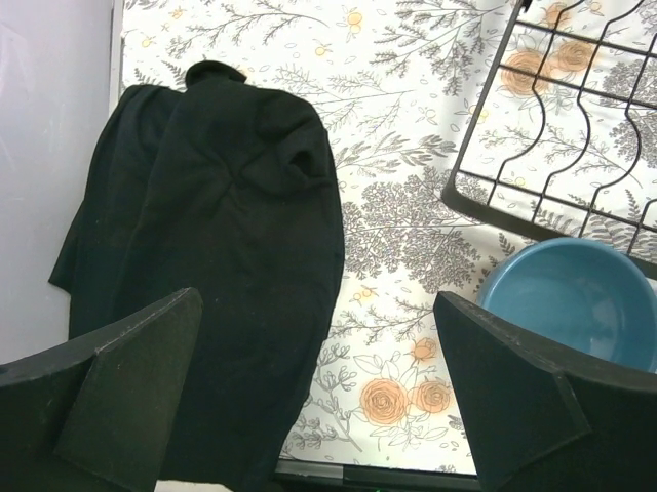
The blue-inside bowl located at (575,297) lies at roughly 0.281 m from the camera.
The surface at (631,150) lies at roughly 0.320 m from the camera.
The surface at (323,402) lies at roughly 0.349 m from the camera.
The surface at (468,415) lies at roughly 0.117 m from the camera.
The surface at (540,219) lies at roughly 0.328 m from the camera.
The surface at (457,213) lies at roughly 0.339 m from the camera.
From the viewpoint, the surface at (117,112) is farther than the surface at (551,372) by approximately 0.284 m.
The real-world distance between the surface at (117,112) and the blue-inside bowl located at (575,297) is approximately 0.403 m.
